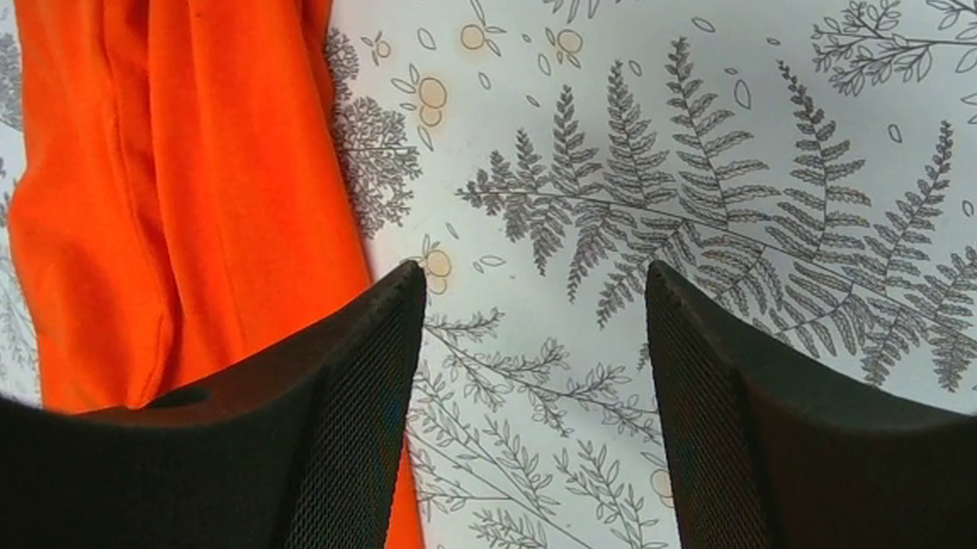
1. from the fingertips, is the orange cloth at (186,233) under 8 centimeters away
(yes/no)
no
